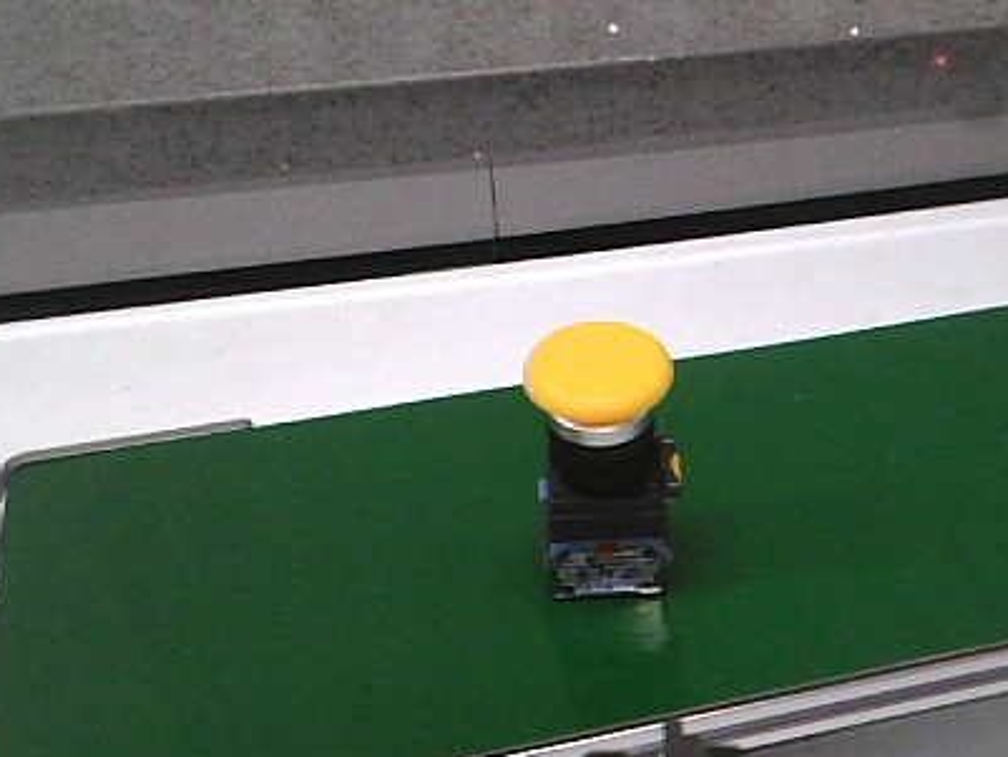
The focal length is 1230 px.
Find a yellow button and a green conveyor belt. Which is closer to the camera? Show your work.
Yellow button: pixel (599, 375), depth: about 30.1 cm
Green conveyor belt: pixel (270, 614), depth: about 35.0 cm
Compare the depths: 30.1 < 35.0
Answer: yellow button
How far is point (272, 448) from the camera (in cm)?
39.9
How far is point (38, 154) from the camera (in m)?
0.507
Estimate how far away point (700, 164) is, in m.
0.586
